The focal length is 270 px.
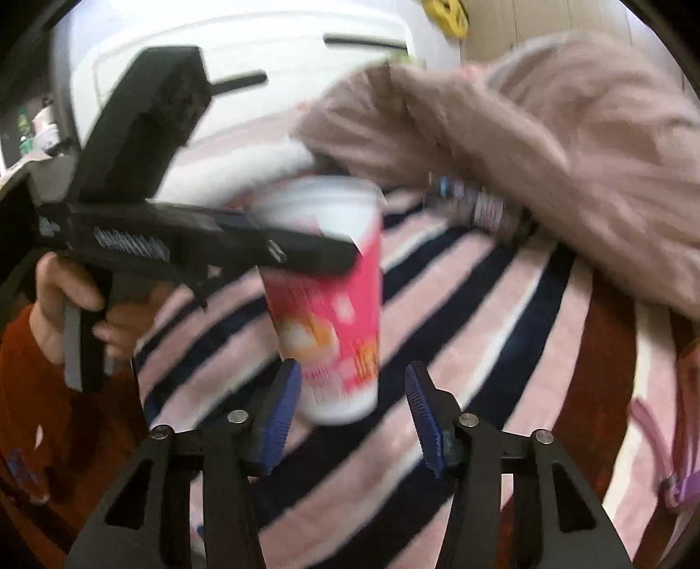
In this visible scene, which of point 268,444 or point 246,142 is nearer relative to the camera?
point 268,444

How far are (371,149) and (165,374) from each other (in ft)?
1.33

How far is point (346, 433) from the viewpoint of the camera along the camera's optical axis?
16.0 centimetres

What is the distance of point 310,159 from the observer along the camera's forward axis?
0.44 metres

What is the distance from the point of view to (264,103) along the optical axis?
670mm

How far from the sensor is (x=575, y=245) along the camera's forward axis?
0.742 feet

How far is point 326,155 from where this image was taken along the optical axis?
0.45 m

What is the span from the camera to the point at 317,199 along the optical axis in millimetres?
115

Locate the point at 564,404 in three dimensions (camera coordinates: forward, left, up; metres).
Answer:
(0.135, -0.153, -0.075)

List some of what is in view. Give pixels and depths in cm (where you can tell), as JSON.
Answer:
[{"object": "white headboard", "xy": [263, 53]}, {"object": "cup", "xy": [328, 307], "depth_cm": 12.3}]

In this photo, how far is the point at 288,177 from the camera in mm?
433

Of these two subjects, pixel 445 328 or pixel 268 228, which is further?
pixel 445 328

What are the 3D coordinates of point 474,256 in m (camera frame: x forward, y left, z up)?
(0.274, -0.139, 0.047)

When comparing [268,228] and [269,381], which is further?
[269,381]

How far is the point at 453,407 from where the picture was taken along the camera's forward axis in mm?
83

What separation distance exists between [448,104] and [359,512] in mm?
411

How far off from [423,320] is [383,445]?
0.11 m

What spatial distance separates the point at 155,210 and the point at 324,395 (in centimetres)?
12.3
